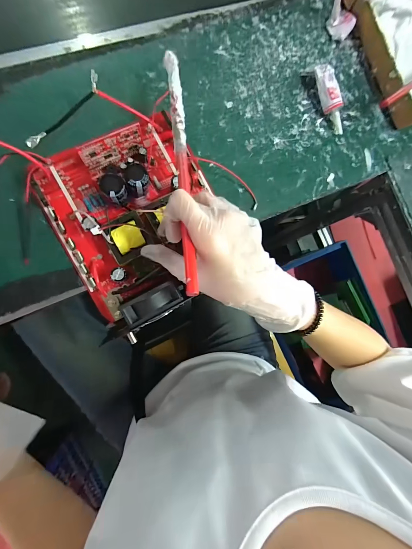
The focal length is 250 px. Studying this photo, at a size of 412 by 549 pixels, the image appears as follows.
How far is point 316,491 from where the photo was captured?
15.9cm

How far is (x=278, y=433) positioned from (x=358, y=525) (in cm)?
7.1

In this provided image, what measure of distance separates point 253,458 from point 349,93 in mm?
455

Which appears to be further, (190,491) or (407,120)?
(407,120)

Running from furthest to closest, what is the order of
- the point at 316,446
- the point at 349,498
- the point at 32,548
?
1. the point at 32,548
2. the point at 316,446
3. the point at 349,498

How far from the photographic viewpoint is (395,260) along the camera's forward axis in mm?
416

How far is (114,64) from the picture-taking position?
296 millimetres

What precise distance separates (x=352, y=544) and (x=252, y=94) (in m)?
0.426

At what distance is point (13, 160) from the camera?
277 millimetres

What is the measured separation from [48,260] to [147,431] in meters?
0.221

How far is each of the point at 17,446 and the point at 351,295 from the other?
923 millimetres

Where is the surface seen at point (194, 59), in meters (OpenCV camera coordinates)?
(-0.014, -0.269, 0.317)

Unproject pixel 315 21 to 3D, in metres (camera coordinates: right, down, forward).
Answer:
(0.148, -0.342, 0.343)

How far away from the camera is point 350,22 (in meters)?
0.338

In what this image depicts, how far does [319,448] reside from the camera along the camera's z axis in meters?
0.181

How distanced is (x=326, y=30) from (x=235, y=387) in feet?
1.607

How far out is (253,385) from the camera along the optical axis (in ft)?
0.984

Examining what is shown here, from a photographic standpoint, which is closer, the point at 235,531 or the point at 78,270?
the point at 235,531

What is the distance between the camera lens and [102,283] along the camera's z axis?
29.0 centimetres

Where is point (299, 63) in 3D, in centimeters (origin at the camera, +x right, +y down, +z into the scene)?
(12.5, -28.4, 34.1)

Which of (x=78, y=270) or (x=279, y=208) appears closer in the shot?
(x=78, y=270)

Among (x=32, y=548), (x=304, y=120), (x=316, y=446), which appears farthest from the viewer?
(x=304, y=120)

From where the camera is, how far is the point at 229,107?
1.066 feet
